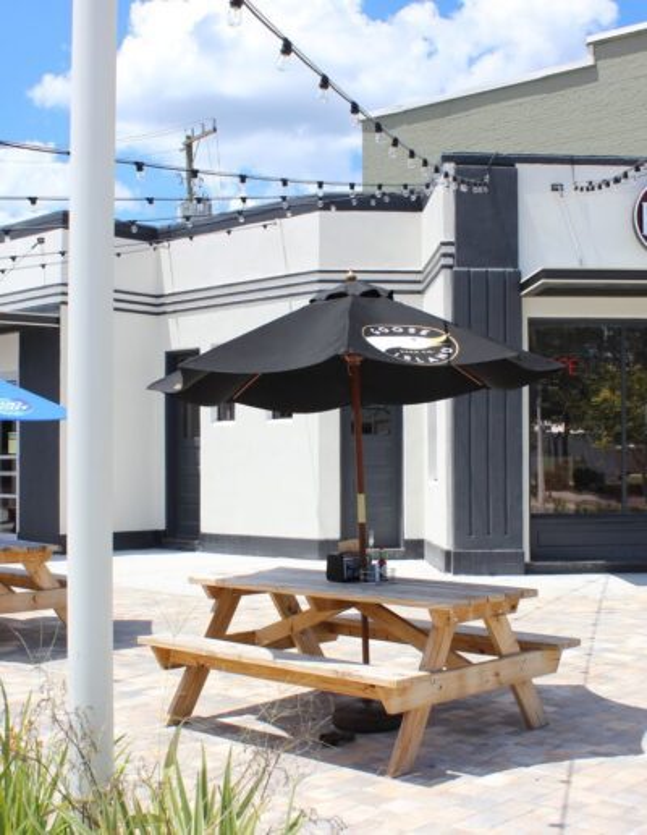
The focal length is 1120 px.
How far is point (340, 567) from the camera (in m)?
6.18
